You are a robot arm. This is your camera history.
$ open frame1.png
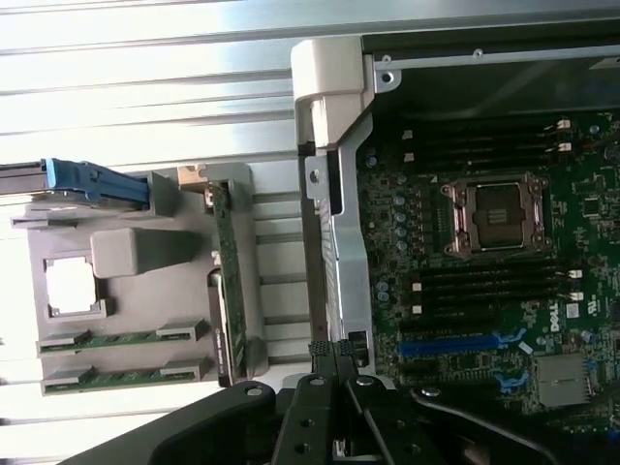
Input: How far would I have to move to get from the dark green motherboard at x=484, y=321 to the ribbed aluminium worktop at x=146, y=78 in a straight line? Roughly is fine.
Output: 40 centimeters
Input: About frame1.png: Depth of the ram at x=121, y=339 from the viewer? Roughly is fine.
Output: 35 centimeters
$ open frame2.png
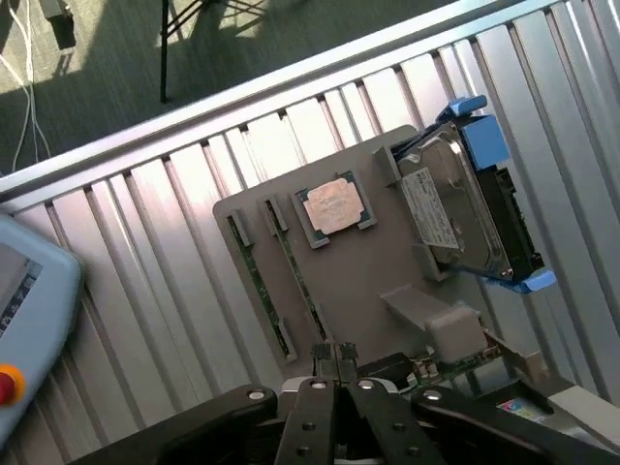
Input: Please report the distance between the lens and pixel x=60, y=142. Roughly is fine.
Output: 120 centimeters
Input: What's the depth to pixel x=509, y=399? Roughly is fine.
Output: 35 centimeters
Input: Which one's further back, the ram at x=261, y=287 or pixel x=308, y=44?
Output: pixel x=308, y=44
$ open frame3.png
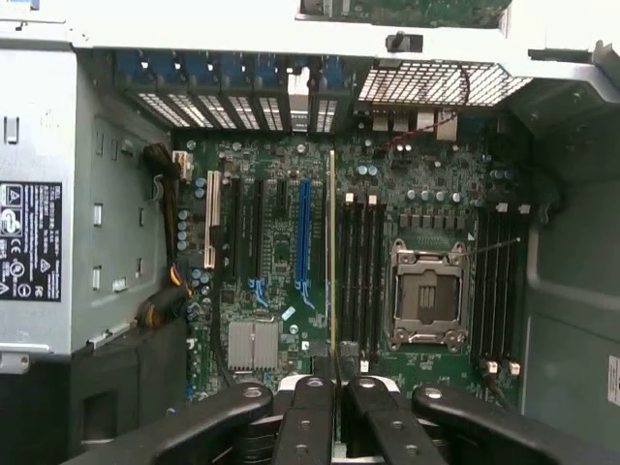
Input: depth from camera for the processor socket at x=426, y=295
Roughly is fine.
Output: 35 centimeters
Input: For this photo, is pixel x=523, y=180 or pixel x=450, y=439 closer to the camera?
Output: pixel x=450, y=439
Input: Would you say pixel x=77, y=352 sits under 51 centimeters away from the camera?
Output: yes
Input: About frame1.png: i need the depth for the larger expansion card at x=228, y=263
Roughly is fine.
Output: 31 centimeters
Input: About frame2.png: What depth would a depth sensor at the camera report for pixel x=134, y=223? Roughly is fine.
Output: 37 centimeters
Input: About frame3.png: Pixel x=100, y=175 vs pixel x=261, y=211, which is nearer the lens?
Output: pixel x=100, y=175
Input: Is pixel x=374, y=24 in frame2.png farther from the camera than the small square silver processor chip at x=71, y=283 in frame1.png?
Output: yes
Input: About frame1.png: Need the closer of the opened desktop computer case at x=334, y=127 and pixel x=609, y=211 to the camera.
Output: the opened desktop computer case at x=334, y=127
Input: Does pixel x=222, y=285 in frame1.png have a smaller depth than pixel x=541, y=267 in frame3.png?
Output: yes
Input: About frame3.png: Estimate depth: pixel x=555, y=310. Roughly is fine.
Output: 31 centimeters
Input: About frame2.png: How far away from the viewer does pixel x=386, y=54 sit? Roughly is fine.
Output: 37 centimeters
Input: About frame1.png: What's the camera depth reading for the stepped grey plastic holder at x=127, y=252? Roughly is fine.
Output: 23 centimeters
